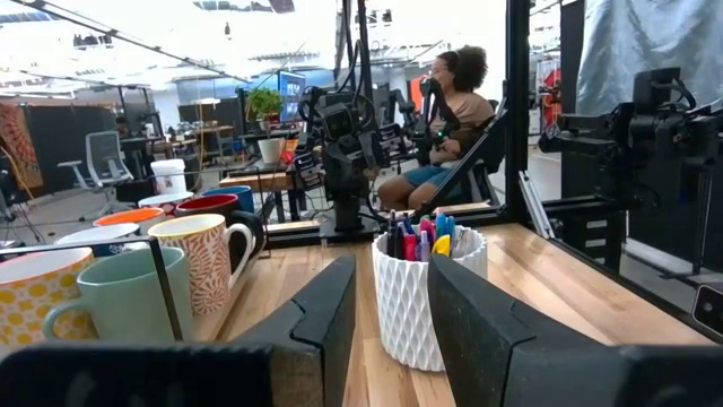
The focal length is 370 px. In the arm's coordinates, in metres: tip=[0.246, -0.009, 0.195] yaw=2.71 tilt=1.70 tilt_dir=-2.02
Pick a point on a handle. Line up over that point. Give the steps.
Handle: pixel (73, 304)
Going straight down, the gripper lands: below the image
Offset right in the image ~ -0.265 m
Offset up in the image ~ 0.176 m
Image right, in the arm's axes = (cos(yaw), sin(yaw)) = (cos(2.71), sin(2.71)) = (-0.908, 0.418)
Image up, in the arm's axes = (-sin(yaw), cos(yaw)) = (-0.418, -0.908)
Move = offset right * image right + offset up * image up = -0.265 * (-0.908, 0.418) + 0.176 * (-0.418, -0.908) = (0.167, -0.271) m
Goal = tip + move = (0.246, -0.009) + (0.167, -0.271) = (0.413, -0.280) m
Length of the move = sqrt(0.167**2 + (-0.271)**2) = 0.318 m
Lined up before the move (within 0.02 m)? 0.318 >= 0.02, so no
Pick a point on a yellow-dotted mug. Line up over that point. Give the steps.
Yellow-dotted mug: pixel (38, 276)
Going straight down, the gripper lands: below the image
Offset right in the image ~ -0.295 m
Offset up in the image ~ 0.184 m
Image right, in the arm's axes = (cos(yaw), sin(yaw)) = (cos(2.71), sin(2.71)) = (-0.908, 0.418)
Image up, in the arm's axes = (-sin(yaw), cos(yaw)) = (-0.418, -0.908)
Move = offset right * image right + offset up * image up = -0.295 * (-0.908, 0.418) + 0.184 * (-0.418, -0.908) = (0.191, -0.290) m
Goal = tip + move = (0.246, -0.009) + (0.191, -0.290) = (0.437, -0.299) m
Length of the move = sqrt(0.191**2 + (-0.290)**2) = 0.347 m
Lined up before the move (within 0.02 m)? 0.347 >= 0.02, so no
